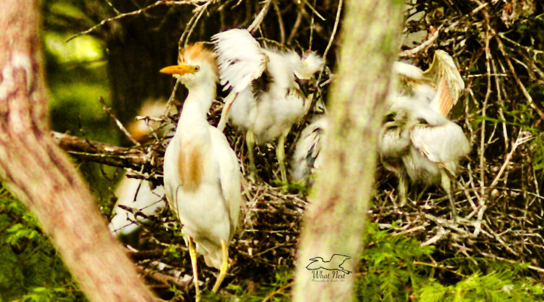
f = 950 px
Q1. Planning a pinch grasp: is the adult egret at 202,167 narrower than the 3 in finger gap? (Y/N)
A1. N

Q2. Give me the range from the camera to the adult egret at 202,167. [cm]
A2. 166.7 cm

